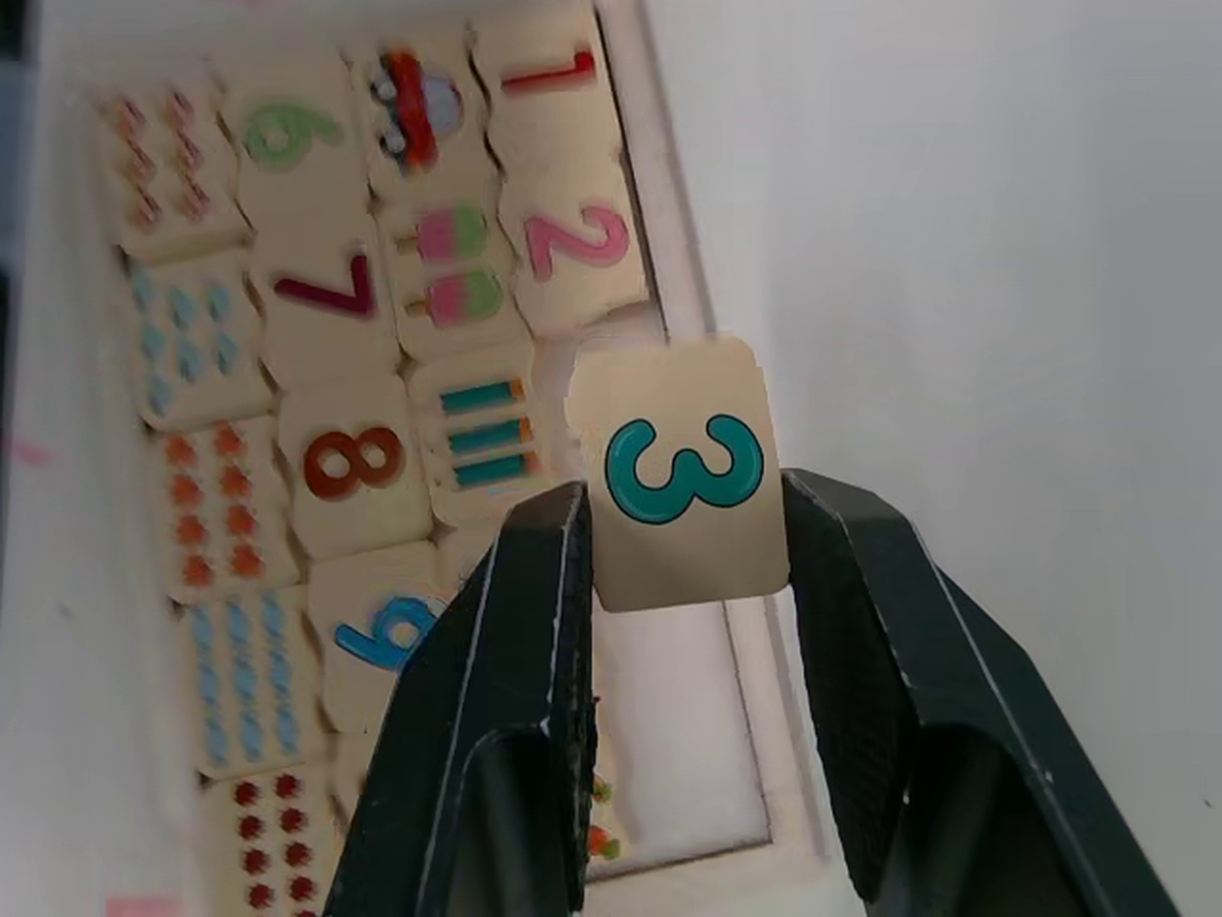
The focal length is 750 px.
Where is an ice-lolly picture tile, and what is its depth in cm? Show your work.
Position in the image: (350, 447)
Edge pixels: (337, 384), (368, 550)
Span in pixels = √((368 − 337)² + (550 − 384)²) = 169 px
True span ≈ 3.5 cm
Distance = focal length × true span / span in pixels = 750 × 3.5 / 169 = 15.5 cm
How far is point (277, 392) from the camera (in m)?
0.155
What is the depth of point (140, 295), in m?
0.157
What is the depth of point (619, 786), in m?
0.151
